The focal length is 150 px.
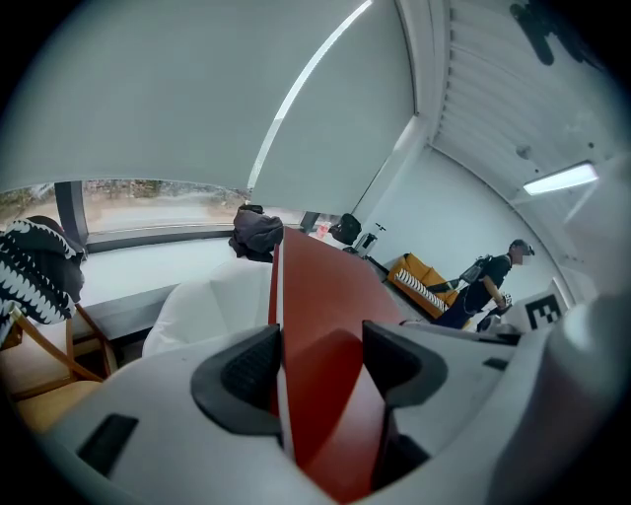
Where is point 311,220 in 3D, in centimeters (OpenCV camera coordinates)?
(-6.6, -30.8, 146.1)

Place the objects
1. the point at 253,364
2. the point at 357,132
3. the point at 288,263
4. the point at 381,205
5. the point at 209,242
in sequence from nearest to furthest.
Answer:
the point at 253,364 → the point at 288,263 → the point at 209,242 → the point at 357,132 → the point at 381,205

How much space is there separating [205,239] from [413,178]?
10.634 ft

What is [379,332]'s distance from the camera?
71mm

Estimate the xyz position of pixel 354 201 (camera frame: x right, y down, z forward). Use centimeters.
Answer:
(50.1, -68.0, 195.0)

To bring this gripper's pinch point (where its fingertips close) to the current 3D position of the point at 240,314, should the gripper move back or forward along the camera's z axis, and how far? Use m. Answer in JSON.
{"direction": "forward", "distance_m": 0.509}

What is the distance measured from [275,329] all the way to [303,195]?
1.097 metres

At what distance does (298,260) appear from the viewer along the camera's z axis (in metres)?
0.120

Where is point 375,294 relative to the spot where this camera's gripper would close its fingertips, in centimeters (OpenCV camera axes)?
(4.5, -1.3, 2.1)

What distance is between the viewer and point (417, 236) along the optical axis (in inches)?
100.16

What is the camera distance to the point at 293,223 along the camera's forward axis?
4.872ft

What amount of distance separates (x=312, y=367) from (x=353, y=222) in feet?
6.501

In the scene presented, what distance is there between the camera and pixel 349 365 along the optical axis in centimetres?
7.9

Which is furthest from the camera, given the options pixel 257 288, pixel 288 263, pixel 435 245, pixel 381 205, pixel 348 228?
pixel 435 245

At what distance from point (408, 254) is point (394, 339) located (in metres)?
3.042

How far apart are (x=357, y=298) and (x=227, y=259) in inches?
32.11

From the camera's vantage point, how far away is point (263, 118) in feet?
1.679

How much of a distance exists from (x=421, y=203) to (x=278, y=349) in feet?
10.492

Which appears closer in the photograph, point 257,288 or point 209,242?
point 257,288

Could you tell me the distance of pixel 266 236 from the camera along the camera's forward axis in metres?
0.820

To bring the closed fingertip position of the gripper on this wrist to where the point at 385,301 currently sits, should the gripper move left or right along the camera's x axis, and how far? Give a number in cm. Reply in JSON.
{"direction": "right", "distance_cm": 5.7}

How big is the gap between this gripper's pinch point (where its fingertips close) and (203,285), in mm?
609

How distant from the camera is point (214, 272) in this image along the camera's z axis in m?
0.559

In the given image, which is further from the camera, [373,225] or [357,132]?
[373,225]

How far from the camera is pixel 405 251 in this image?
269.4 cm

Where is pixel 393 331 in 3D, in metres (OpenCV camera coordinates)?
(0.041, 0.043, 0.069)

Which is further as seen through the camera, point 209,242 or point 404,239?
point 404,239
